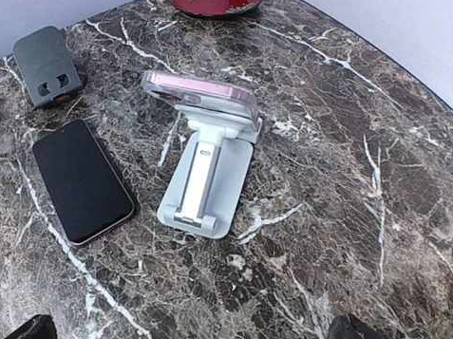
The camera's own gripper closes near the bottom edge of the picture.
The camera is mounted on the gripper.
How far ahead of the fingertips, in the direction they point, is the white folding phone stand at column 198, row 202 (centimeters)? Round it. Roughly 17 cm
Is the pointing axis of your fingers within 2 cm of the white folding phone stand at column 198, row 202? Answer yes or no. No
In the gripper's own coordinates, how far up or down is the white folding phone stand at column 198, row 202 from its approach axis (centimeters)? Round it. Down: 5 cm
